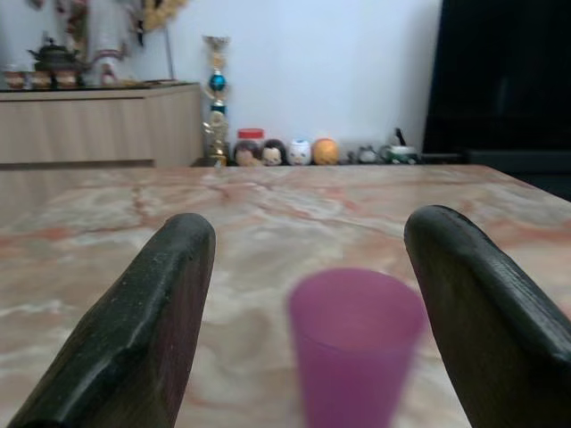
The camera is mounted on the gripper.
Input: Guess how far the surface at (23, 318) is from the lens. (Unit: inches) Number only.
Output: 12
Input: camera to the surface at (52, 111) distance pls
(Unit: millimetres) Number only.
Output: 865
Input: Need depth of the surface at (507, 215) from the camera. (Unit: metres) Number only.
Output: 0.53
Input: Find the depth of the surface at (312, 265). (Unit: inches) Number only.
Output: 16
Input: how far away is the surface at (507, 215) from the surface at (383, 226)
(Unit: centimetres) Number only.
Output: 20
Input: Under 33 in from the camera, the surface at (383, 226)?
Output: Yes
